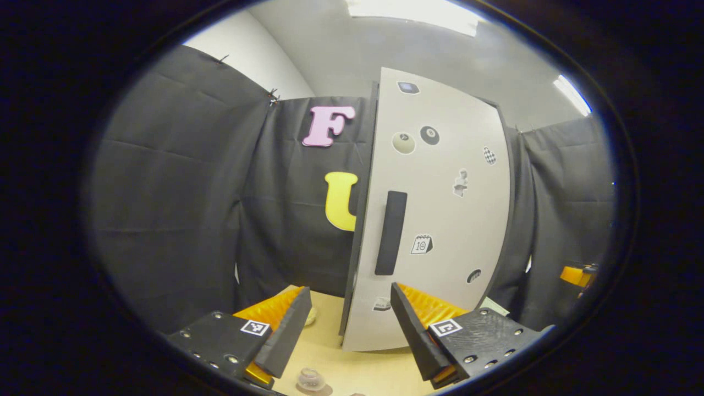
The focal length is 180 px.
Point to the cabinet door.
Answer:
(440, 220)

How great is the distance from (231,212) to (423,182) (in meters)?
0.992

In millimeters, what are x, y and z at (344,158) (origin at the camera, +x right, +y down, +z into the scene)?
(-36, -271, 943)

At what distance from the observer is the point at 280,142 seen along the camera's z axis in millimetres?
994

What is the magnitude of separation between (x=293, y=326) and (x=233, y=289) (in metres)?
1.110

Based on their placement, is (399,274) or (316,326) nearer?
(399,274)

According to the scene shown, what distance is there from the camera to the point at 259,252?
0.909 m

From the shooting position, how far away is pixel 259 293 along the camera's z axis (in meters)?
0.905

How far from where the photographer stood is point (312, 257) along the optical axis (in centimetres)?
86.7

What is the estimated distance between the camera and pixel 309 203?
90.6cm

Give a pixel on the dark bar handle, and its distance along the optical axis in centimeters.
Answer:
(391, 232), 37.0 centimeters

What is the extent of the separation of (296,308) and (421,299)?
3.71 inches

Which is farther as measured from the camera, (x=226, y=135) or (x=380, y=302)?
(x=226, y=135)

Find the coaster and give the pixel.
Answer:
(325,390)

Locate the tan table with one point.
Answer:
[363, 369]

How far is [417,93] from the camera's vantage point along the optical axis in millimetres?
401

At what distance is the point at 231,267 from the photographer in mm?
806

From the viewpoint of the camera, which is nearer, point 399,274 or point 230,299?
point 399,274

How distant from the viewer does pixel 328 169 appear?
937mm

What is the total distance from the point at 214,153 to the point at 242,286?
946 mm

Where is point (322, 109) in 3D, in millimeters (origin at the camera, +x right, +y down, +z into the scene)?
(-190, -696, 1012)
